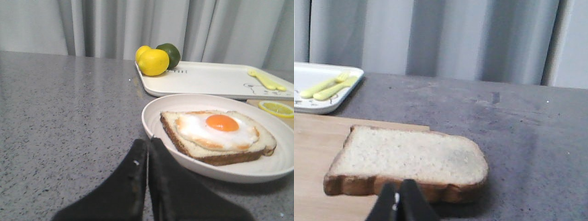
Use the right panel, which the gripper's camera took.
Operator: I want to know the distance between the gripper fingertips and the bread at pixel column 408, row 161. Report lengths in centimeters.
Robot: 18.6cm.
